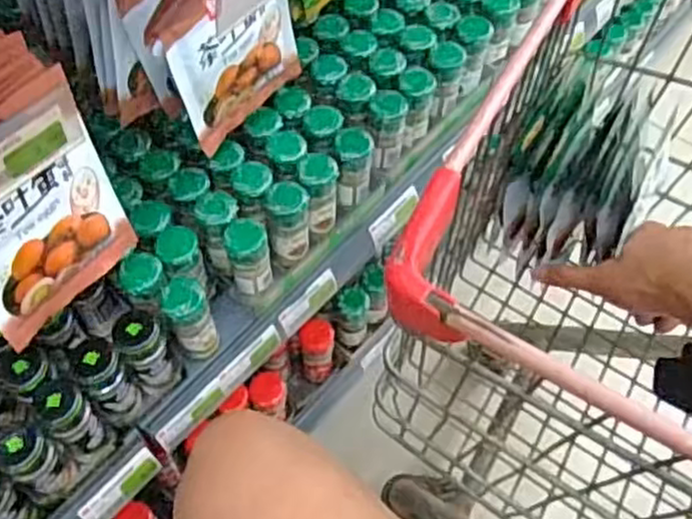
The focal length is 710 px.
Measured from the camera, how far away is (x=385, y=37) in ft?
2.57

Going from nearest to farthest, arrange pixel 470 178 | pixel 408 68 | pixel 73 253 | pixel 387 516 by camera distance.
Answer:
pixel 387 516 → pixel 73 253 → pixel 470 178 → pixel 408 68

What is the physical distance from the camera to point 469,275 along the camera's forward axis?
0.68 meters

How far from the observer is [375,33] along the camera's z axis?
78.4cm

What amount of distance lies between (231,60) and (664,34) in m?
0.92

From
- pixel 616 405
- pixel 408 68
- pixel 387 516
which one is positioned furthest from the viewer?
pixel 408 68

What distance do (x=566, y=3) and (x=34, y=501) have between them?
573 millimetres

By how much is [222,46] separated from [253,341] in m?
0.31

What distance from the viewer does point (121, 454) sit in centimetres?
65.6

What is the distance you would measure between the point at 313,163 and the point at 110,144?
208mm

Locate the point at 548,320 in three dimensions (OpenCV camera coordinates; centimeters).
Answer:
(18.4, 5.5, 67.5)

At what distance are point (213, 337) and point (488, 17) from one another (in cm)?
46.3

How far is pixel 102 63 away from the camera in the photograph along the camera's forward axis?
579 mm

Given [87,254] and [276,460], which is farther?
[87,254]

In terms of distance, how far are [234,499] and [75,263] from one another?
21.1cm

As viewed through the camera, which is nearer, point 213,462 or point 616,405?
point 616,405

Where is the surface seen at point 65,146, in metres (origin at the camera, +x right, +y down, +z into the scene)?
(-0.168, -0.067, 0.414)

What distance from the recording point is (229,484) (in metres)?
0.46

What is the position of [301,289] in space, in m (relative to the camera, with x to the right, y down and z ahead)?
(-0.047, 0.031, 0.754)

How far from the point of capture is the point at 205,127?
61.1 centimetres

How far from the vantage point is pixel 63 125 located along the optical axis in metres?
0.40

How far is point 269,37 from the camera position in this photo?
60.7 centimetres

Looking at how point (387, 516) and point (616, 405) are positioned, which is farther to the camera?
point (387, 516)
